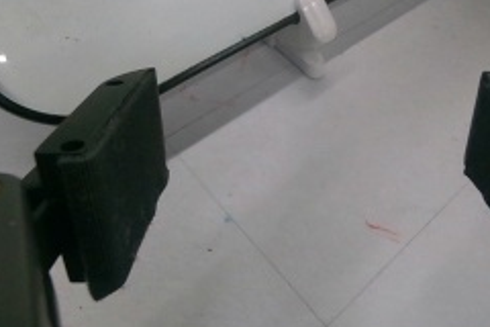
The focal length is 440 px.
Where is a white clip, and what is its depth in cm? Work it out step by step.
Pixel: (301, 41)
Edges: (295, 65), (326, 2)
Size in pixels = √((326 - 295)² + (65 - 2)²) = 70 px
Physical size ≈ 3.1 cm
Distance from the camera = focal length · physical size / size in pixels = 440 · 3.1 / 70 = 19.5 cm
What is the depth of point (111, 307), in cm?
13.6
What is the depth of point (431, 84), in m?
0.21
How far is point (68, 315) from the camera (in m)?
0.13
